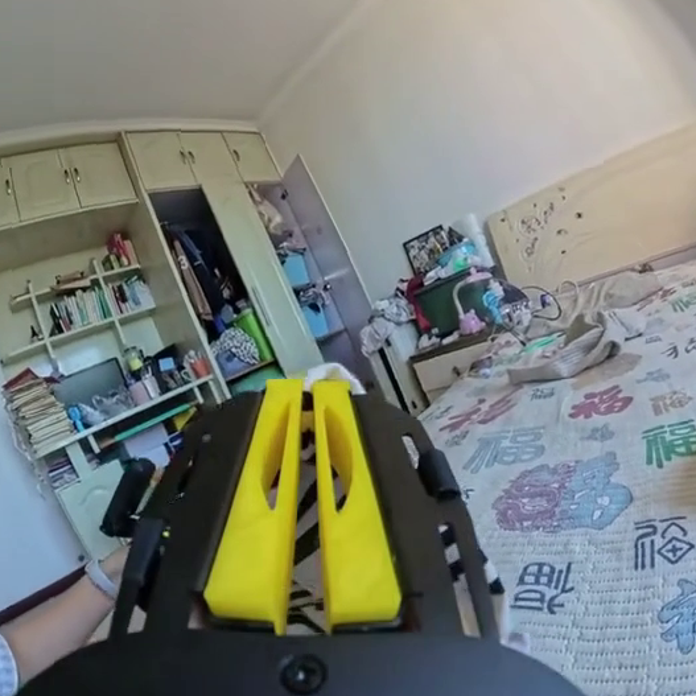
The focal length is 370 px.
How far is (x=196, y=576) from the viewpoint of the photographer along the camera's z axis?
2.18 inches

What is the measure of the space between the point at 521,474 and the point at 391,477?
627mm

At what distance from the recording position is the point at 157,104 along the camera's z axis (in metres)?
2.595

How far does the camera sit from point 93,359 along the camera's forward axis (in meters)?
2.628

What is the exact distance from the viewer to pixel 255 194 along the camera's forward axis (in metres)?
3.429

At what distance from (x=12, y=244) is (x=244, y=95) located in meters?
2.465

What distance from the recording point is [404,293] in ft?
9.015

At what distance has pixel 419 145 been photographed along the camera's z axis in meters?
2.688

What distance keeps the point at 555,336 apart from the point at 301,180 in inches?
113.02

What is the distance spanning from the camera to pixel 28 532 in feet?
6.418

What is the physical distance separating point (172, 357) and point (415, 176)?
2432 mm

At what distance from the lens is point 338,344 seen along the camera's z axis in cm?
369.1

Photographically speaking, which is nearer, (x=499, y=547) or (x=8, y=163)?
(x=499, y=547)

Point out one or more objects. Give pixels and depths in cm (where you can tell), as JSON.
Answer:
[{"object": "shirt", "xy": [330, 370]}, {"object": "quilt", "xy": [625, 485], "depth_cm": 43.0}]

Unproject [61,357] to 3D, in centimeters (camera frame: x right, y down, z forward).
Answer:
(-229.7, 2.3, 245.3)

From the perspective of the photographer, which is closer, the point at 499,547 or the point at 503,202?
the point at 499,547

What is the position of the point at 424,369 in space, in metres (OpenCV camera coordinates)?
(0.514, 0.134, 2.480)
